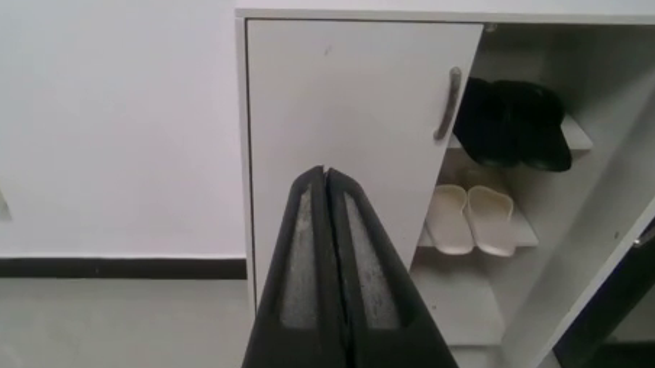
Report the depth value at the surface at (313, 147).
21.5 in
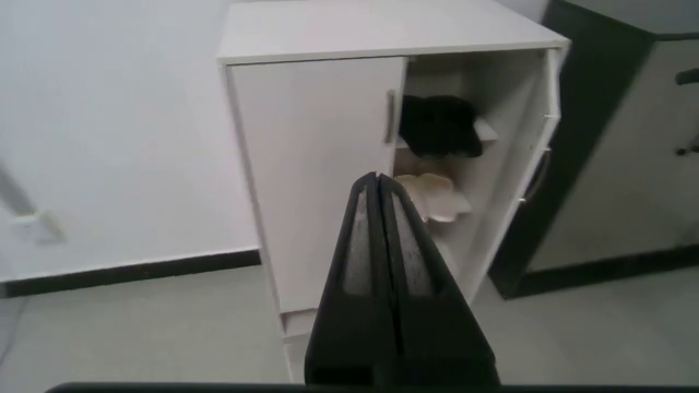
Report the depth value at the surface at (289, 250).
26.7 in
